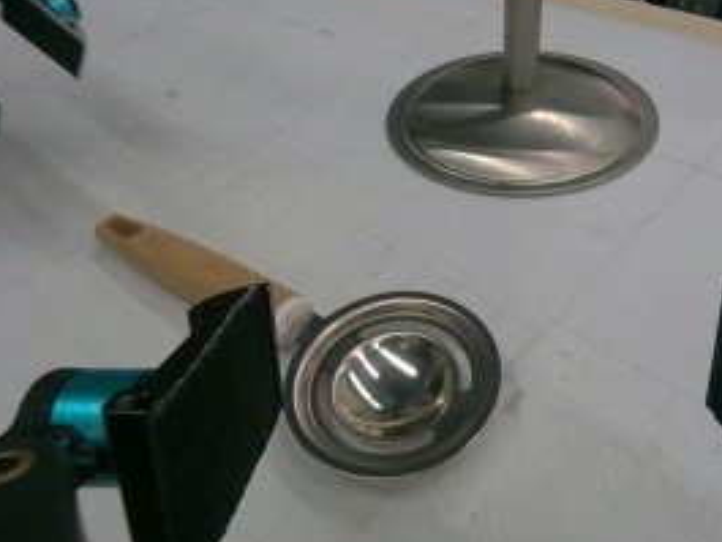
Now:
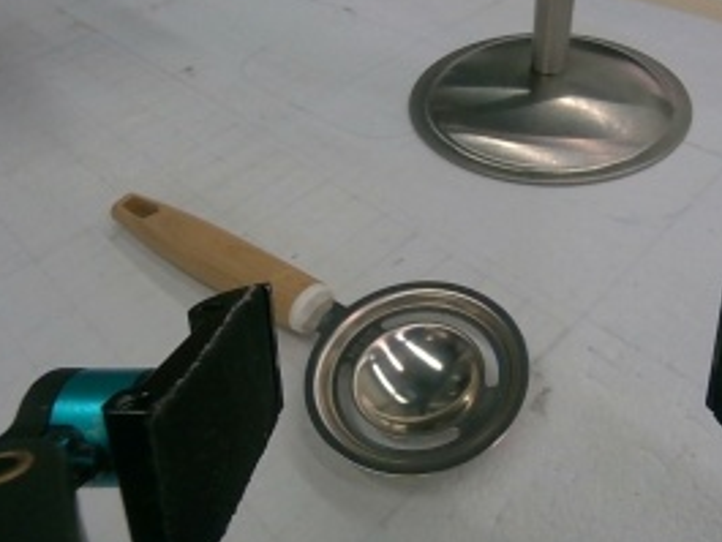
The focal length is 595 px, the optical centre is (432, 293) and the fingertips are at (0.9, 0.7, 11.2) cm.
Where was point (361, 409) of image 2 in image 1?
[338, 416]
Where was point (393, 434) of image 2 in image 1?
[370, 439]
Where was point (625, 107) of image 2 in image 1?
[594, 120]
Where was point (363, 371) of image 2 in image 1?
[341, 379]
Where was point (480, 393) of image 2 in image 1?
[455, 397]
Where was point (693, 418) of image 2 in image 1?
[660, 415]
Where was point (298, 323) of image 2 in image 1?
[278, 335]
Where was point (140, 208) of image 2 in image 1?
[124, 228]
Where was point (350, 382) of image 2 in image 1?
[328, 390]
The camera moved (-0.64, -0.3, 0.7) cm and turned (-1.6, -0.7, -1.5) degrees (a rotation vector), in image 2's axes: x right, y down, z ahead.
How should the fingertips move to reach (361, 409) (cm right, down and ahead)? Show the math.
Match in image 1: (338, 416)
Lens distortion: small
Corrected for the turn = (338, 416) rotated by (1.6, 0.7, 1.5) degrees = (343, 396)
Disparity in x = 343 - 361 = -18 px
Pixels from centre = 343 - 432 = -89 px
Depth = (focal length * move right - pixels from centre * move ahead) / disparity = (595 * (-0.64) - (-89) * 0.7) / (-18) = (-380.8 - (-62.3)) / (-18) = -318.5 / (-18) = 17.7 cm
Right of the camera = (x - centre x) * depth / focal length = (361 - 432) * 17.7 / 595 = -2.1 cm
Down from the camera = (y - centre y) * depth / focal length = (409 - 293) * 17.7 / 595 = 3.5 cm
Offset = (right, down, depth) - fingertips = (-2.1, 3.5, 17.7) - (0.9, 0.7, 11.2) = (-3.0, 2.8, 6.5) cm
Between the fingers? no
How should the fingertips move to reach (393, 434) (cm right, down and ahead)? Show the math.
Match in image 1: (370, 439)
Lens distortion: small
Corrected for the turn = (370, 439) rotated by (1.6, 0.7, 1.5) degrees = (374, 420)
Disparity in x = 374 - 393 = -19 px
Pixels from centre = 374 - 432 = -58 px
Depth = (focal length * move right - pixels from centre * move ahead) / disparity = (595 * (-0.64) - (-58) * 0.7) / (-19) = (-380.8 - (-40.6)) / (-19) = -340.2 / (-19) = 17.9 cm
Right of the camera = (x - centre x) * depth / focal length = (393 - 432) * 17.9 / 595 = -1.2 cm
Down from the camera = (y - centre y) * depth / focal length = (434 - 293) * 17.9 / 595 = 4.2 cm
Offset = (right, down, depth) - fingertips = (-1.2, 4.2, 17.9) - (0.9, 0.7, 11.2) = (-2.1, 3.5, 6.7) cm
Between the fingers? no
